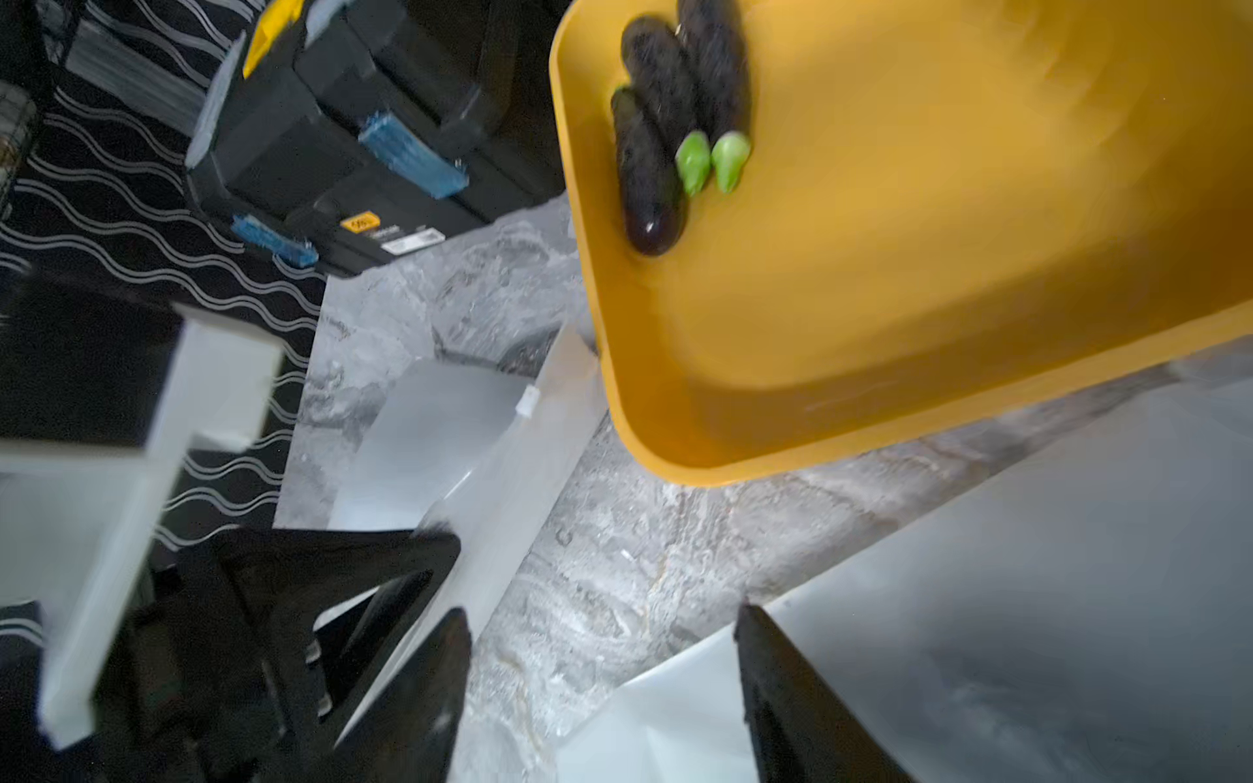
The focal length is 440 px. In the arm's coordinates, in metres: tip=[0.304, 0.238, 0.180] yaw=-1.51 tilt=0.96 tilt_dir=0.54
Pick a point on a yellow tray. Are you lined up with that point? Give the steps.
Yellow tray: pixel (981, 235)
Where the gripper would land if lowered straight down: (785, 590)
Offset right in the picture: about 0.111 m
Offset up in the picture: about 0.152 m
Picture right, in the arm's axes = (cos(yaw), sin(yaw)) = (cos(-1.51), sin(-1.51)) = (0.061, -0.998)
Picture up, in the arm's axes = (-sin(yaw), cos(yaw)) = (0.998, 0.061)
Move = offset right * picture right + offset up * picture up = 0.111 * (0.061, -0.998) + 0.152 * (0.998, 0.061) = (0.158, -0.102) m
New position = tip + move = (0.304, 0.238) + (0.158, -0.102) = (0.462, 0.136) m
Length of the move = sqrt(0.158^2 + (-0.102)^2) = 0.188 m
Lined up (within 0.02 m)? 0.188 >= 0.02, so no
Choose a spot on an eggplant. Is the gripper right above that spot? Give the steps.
Eggplant: pixel (654, 205)
Where the gripper would land if lowered straight down: (785, 590)
Offset right in the picture: about -0.044 m
Offset up in the picture: about 0.214 m
Picture right, in the arm's axes = (cos(yaw), sin(yaw)) = (cos(-1.51), sin(-1.51)) = (0.061, -0.998)
Picture up, in the arm's axes = (-sin(yaw), cos(yaw)) = (0.998, 0.061)
Move = offset right * picture right + offset up * picture up = -0.044 * (0.061, -0.998) + 0.214 * (0.998, 0.061) = (0.211, 0.057) m
New position = tip + move = (0.304, 0.238) + (0.211, 0.057) = (0.515, 0.295) m
Length of the move = sqrt(0.211^2 + 0.057^2) = 0.219 m
Lined up (within 0.02 m)? 0.219 >= 0.02, so no
